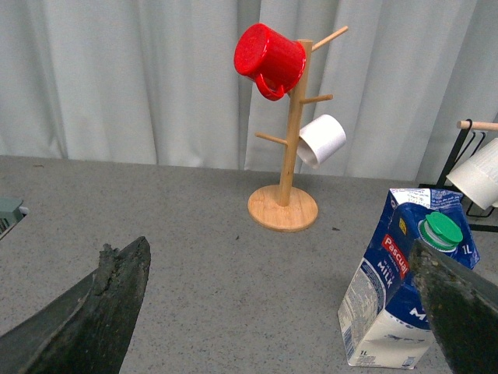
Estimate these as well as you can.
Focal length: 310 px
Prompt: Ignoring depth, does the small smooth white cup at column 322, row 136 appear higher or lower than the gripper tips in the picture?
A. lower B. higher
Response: B.

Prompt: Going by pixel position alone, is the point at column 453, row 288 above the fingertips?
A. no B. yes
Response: A.

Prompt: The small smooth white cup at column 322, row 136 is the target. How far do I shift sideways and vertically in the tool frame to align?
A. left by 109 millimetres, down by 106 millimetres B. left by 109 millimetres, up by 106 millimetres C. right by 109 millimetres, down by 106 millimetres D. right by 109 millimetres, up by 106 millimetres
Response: C.

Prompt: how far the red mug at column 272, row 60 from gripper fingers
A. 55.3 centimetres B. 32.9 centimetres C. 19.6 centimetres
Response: B.

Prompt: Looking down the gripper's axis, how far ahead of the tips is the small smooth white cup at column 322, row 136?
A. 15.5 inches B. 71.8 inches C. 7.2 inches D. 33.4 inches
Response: A.

